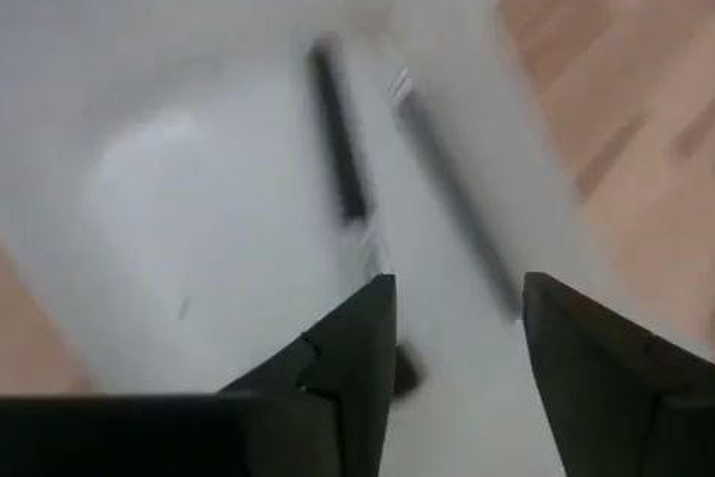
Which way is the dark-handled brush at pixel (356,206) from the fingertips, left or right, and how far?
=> Left by 3.6 cm.
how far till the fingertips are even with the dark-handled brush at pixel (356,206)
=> 8.3 cm.
